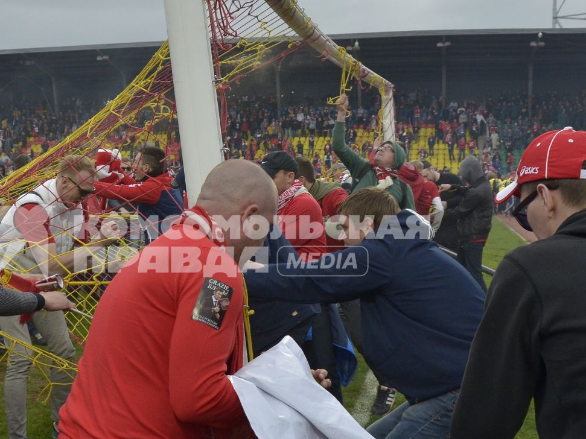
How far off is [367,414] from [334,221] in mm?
1618

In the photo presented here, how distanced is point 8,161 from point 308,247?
12003 millimetres

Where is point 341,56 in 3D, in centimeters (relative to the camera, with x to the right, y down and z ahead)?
(57, -199, 889)

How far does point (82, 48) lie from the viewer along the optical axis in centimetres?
2592

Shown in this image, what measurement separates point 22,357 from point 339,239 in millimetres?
2179

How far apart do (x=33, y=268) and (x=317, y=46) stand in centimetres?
420

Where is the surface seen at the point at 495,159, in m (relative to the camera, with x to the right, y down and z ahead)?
(8.33, -2.47, 30.91)

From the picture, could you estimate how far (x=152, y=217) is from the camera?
211 inches

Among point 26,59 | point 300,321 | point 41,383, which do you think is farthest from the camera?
point 26,59

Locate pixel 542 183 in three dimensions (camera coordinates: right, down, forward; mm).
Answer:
(622, -90, 1887)

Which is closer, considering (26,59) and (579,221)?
(579,221)

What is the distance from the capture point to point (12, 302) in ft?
8.84

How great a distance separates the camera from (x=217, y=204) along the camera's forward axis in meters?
2.03

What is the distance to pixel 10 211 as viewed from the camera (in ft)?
14.9

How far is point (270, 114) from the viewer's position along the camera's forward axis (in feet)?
65.1

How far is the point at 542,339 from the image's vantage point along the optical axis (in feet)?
5.46

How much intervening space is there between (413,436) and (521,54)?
3160 cm

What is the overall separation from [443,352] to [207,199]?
1435mm

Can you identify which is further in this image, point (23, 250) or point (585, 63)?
point (585, 63)

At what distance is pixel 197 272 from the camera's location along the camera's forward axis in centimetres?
180

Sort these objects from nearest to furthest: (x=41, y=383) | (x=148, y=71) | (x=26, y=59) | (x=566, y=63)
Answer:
(x=148, y=71) → (x=41, y=383) → (x=26, y=59) → (x=566, y=63)

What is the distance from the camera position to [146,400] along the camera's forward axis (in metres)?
1.81

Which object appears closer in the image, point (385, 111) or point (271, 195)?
point (271, 195)
